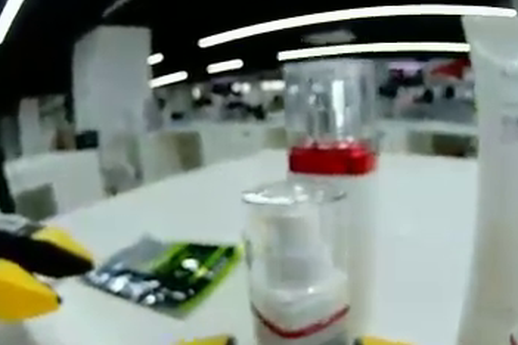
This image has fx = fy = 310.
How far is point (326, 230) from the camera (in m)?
0.090
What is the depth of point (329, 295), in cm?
9.2
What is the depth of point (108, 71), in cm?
340.3
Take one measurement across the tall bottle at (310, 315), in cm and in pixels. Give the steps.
Physical size ≈ 3.1 cm
Opposite edges: (253, 319), (348, 314)
Size in the image = √((348 − 253)² + (319 − 314)²) = 95 px
